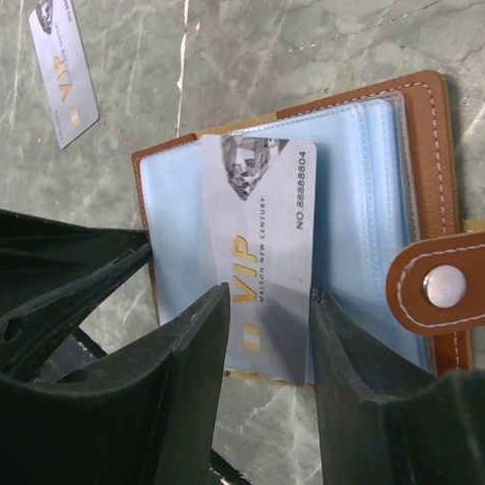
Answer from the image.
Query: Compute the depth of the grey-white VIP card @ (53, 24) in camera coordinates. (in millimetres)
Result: about 255 mm
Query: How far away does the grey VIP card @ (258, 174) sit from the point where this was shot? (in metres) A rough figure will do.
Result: about 0.15 m
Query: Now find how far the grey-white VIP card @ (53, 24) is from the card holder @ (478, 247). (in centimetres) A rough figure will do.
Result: about 27 cm
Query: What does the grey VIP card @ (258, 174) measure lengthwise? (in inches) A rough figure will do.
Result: about 3 in
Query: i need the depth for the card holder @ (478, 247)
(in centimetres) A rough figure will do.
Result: about 10 cm
